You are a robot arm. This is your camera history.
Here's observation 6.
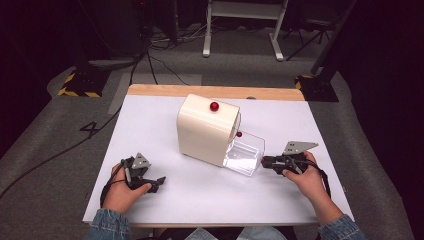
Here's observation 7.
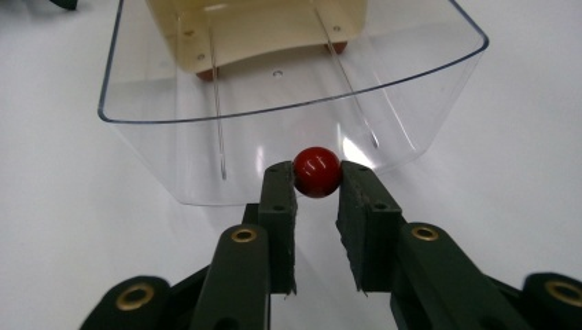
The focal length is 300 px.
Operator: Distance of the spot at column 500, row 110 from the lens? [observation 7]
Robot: About 186 mm from the camera.
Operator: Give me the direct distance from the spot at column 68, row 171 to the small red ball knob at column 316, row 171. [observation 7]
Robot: roughly 170 mm
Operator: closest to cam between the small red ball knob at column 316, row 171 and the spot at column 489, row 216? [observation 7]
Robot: Pretty sure it's the small red ball knob at column 316, row 171.
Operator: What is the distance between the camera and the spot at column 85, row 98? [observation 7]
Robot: Roughly 222 mm.
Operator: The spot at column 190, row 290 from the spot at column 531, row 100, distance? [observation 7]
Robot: Around 226 mm.
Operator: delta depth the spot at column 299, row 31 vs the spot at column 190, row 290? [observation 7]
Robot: The spot at column 299, row 31 sits 150 mm further back.
